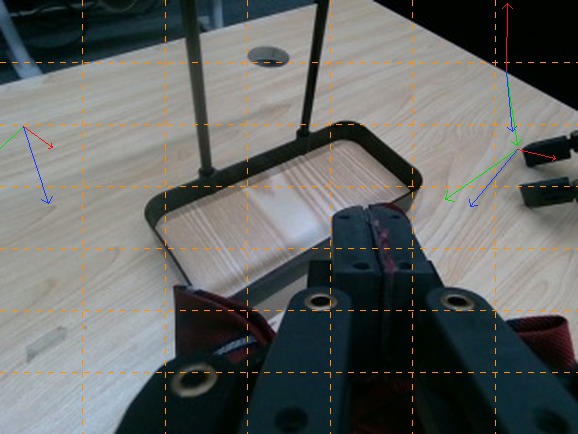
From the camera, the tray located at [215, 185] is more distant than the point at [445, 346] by 24.5 centimeters.
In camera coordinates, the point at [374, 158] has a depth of 35.0 centimeters.
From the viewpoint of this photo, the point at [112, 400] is 22.6 centimeters away.
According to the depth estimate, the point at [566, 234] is 32.0 centimeters from the camera.
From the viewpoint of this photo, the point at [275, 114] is 39.7 centimeters away.
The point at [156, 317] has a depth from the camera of 25.8 centimeters.
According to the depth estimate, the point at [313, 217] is 30.3 centimeters from the camera.
